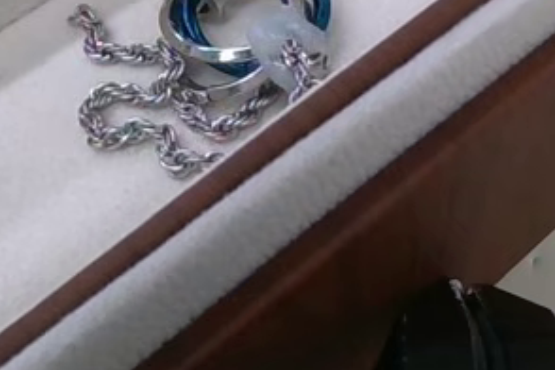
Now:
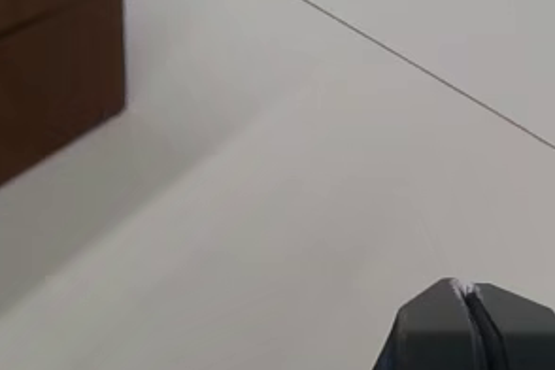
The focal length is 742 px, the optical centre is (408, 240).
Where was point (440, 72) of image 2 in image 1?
out of view
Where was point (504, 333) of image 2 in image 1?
on the gripper
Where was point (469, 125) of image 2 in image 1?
out of view
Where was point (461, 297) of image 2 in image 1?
on the gripper
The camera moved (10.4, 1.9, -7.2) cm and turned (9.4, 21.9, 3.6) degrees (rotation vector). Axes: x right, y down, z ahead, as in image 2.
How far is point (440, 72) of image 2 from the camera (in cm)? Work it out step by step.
In image 1: out of view, so can't triangulate
Estimated depth: about 30.5 cm
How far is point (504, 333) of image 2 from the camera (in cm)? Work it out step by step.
In image 1: it moves with the camera, so can't triangulate
Estimated depth: about 7.4 cm
